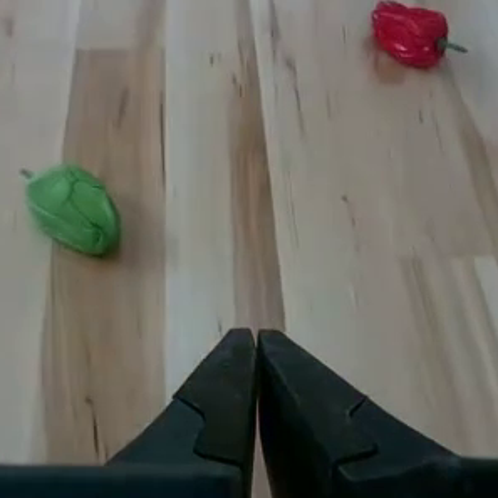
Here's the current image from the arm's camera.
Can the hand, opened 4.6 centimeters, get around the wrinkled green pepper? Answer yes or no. Yes
